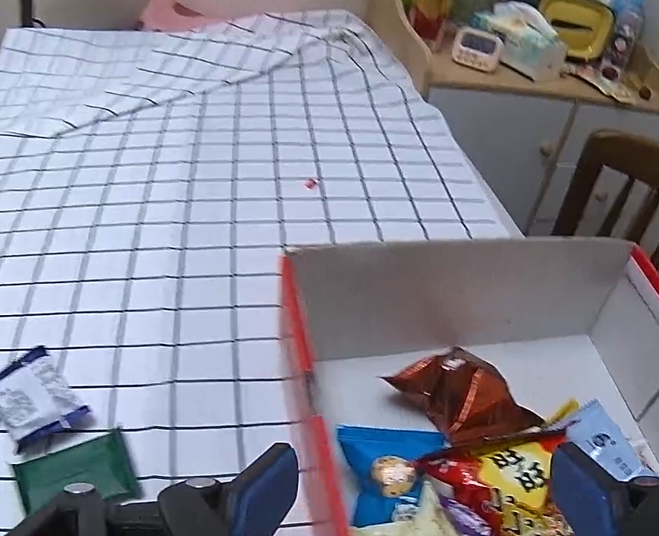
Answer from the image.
Where in the image do you see a white-and-blue packet, and how far from the camera (in mm)? It may not be in the frame, in which case answer N/A. Answer: (35,405), 348 mm
Depth of the brown foil bag from the viewer, in mm? It may not be in the frame, in which case answer N/A. Answer: 343 mm
Does this frame include the red-yellow bag? (Y/N) Answer: Y
Guess how far point (212,259) is from the lens. In mm, please. Answer: 506 mm
Find a checked tablecloth and give the pixel. It may not be in the frame, in which case answer N/A. Answer: (171,213)
